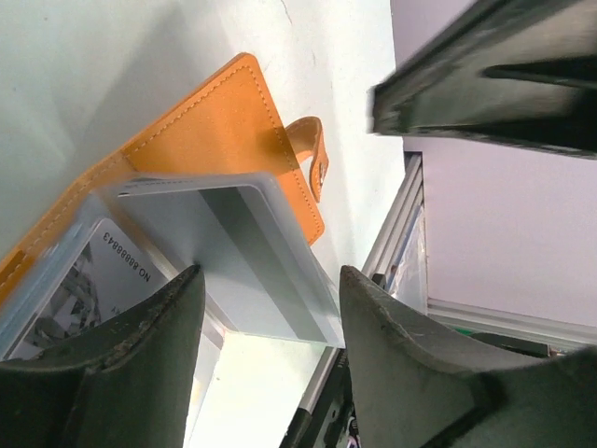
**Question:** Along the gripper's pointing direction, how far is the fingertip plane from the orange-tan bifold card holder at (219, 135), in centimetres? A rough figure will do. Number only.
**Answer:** 4

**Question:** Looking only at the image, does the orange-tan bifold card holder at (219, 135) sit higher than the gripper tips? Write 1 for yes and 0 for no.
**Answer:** 1

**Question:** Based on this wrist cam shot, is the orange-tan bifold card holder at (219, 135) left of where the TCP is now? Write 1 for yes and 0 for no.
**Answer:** 1

